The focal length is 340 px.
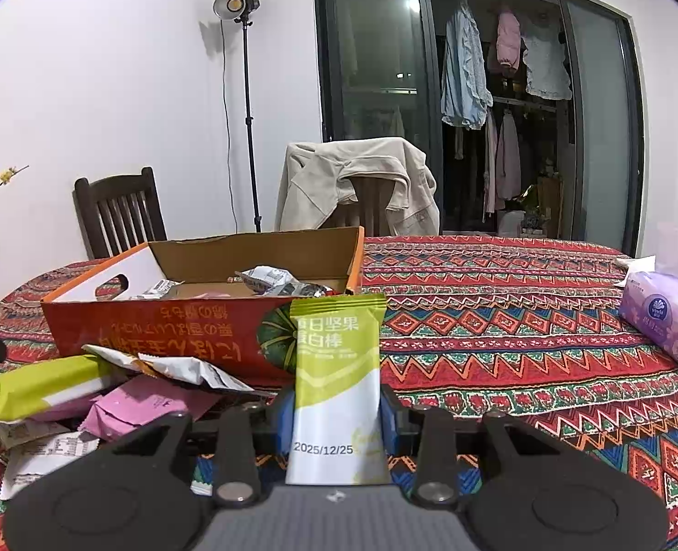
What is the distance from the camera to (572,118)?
8.786ft

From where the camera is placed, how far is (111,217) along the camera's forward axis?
899 mm

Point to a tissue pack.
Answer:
(667,320)

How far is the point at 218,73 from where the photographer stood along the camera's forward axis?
1.54 metres

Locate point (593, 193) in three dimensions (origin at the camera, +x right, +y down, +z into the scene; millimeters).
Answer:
(1757, -625, 1839)

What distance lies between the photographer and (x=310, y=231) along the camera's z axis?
43.6 centimetres

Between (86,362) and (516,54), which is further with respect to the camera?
(516,54)

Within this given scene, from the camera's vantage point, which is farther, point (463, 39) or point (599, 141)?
point (463, 39)

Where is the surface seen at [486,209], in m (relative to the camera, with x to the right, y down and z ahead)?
(1.380, -0.640, 2.956)

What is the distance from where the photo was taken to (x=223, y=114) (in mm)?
1604

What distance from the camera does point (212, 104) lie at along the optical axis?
1.55 m

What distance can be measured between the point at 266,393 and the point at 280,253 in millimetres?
249

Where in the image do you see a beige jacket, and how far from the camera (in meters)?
(367,152), 1.120 meters

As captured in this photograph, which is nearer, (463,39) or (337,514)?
(337,514)

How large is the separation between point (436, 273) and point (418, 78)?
5.892 ft

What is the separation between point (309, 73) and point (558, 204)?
3024 millimetres

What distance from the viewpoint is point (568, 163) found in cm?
294.9

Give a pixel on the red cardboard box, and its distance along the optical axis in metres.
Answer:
(162,333), 0.245 metres

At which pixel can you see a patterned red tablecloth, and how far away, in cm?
(520, 347), 27.0 cm

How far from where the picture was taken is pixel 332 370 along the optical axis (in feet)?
0.45

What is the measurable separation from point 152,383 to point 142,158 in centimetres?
118.5

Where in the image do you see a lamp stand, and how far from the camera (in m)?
(249, 124), 1.665 m
